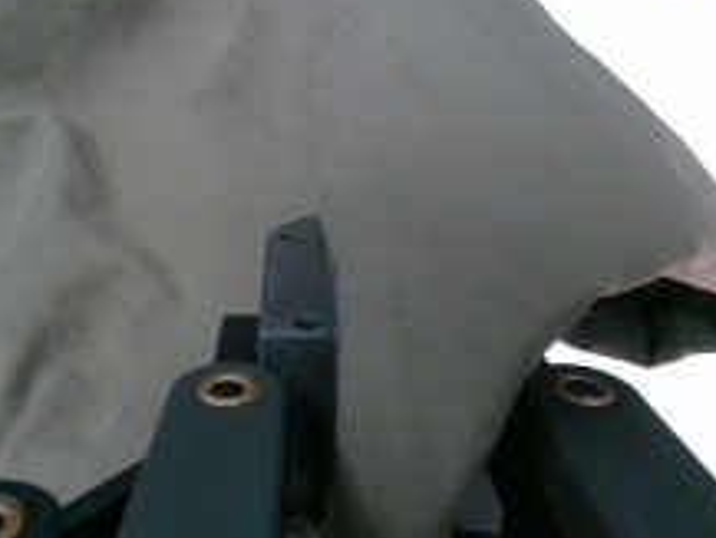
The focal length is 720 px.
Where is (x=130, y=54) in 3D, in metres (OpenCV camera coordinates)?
(-0.055, -0.052, 0.167)

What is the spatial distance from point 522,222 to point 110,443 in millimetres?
82

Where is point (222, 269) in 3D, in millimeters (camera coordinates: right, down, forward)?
(-28, 0, 146)

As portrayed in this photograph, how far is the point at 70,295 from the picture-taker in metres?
0.137

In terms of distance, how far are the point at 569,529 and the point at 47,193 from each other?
13.2 cm

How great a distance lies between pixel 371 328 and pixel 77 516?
0.034 meters

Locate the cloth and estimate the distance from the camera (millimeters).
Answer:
(255,150), 150 millimeters

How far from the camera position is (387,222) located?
0.082 m

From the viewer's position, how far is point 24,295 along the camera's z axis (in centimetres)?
13.5

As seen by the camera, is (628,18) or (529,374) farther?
(628,18)

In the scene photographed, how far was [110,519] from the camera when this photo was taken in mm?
63

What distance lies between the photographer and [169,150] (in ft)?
0.525

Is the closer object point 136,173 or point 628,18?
point 136,173

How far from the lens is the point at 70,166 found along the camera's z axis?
0.159m

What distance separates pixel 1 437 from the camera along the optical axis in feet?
0.374

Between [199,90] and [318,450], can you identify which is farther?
[199,90]

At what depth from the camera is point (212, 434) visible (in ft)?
0.211
